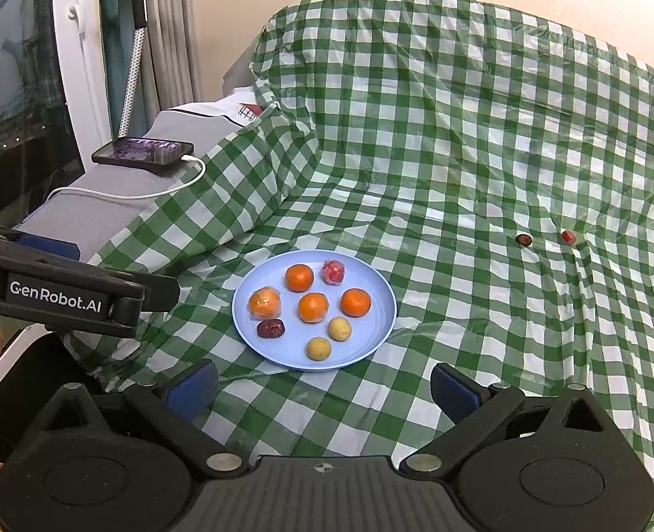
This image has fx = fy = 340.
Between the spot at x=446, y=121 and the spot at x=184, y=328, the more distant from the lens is the spot at x=446, y=121.
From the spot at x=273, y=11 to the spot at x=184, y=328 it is 35.9 in.
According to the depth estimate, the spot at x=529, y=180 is 23.8 in from the camera.
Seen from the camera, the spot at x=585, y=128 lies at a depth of 20.5 in.
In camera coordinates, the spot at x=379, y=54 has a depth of 24.3 in.
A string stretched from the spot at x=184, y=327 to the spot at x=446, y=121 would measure 23.8 in.
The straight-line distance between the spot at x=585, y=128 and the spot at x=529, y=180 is 7.6 in.
